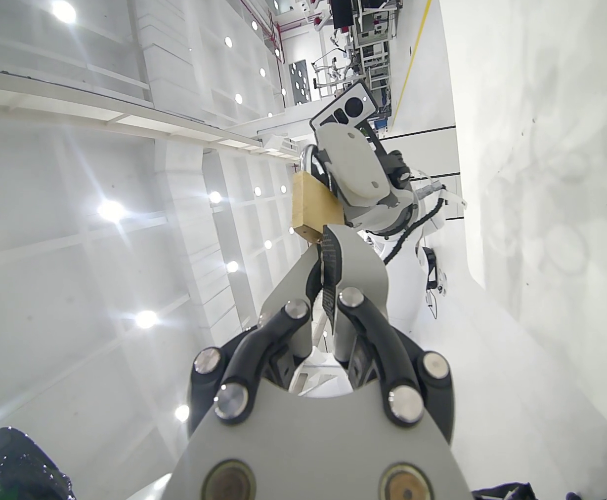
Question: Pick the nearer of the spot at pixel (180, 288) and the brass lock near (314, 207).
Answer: the brass lock near (314, 207)

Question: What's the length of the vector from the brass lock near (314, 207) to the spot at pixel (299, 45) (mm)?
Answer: Looks like 9328 millimetres.

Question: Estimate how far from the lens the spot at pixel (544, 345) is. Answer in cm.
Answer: Approximately 27.2 centimetres.

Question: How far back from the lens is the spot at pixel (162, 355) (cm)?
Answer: Close to 371.5 centimetres.

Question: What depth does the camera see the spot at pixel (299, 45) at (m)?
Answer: About 6.919 metres from the camera.

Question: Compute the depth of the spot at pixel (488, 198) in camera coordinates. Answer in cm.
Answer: The camera is 37.9 centimetres from the spot at pixel (488, 198).

